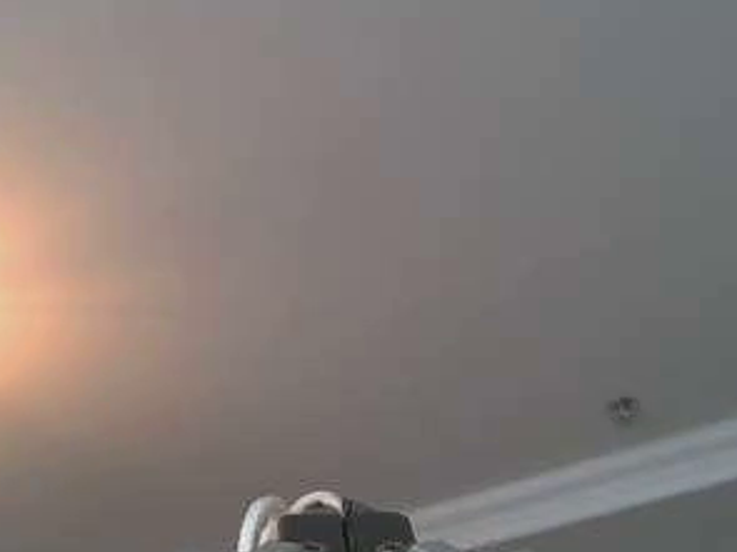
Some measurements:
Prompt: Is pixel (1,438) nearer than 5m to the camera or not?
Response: yes

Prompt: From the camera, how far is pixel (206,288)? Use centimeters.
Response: Close to 200.0cm.

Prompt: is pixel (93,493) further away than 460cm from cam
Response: no

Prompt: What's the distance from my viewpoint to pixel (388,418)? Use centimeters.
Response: 252.4cm, roughly.

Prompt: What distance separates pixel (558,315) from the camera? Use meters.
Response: About 2.237m from the camera.

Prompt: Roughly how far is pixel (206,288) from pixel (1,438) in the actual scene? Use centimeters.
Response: ~81.2cm

